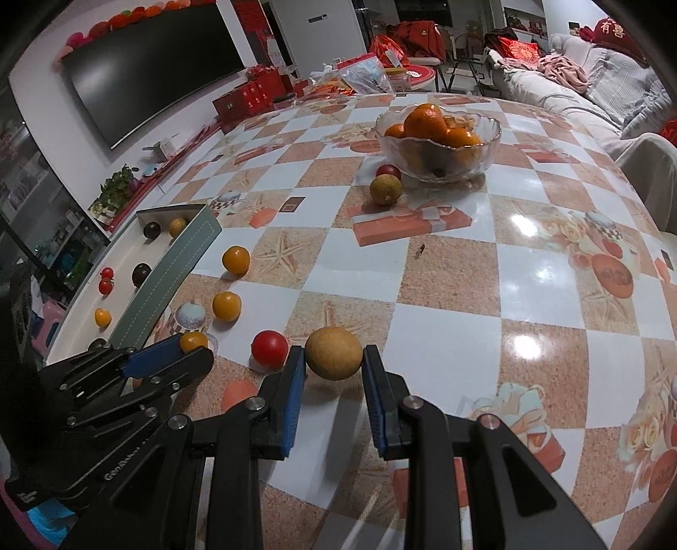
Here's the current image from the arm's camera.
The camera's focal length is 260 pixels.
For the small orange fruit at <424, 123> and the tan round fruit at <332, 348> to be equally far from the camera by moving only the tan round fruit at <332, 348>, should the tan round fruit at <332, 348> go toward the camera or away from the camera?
away from the camera
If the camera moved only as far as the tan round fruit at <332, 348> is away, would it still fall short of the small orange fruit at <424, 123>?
yes
